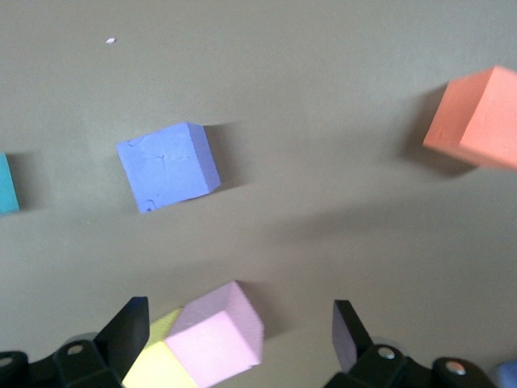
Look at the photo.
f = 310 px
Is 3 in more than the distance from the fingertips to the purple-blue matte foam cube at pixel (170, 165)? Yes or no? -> No
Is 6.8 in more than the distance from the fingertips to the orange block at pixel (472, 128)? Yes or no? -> No
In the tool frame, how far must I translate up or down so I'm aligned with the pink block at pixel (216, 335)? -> Down by 2.7 in
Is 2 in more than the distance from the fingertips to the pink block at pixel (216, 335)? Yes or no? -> No
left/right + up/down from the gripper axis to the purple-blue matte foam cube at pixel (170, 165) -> Left by 2.5 in, then up by 3.2 in
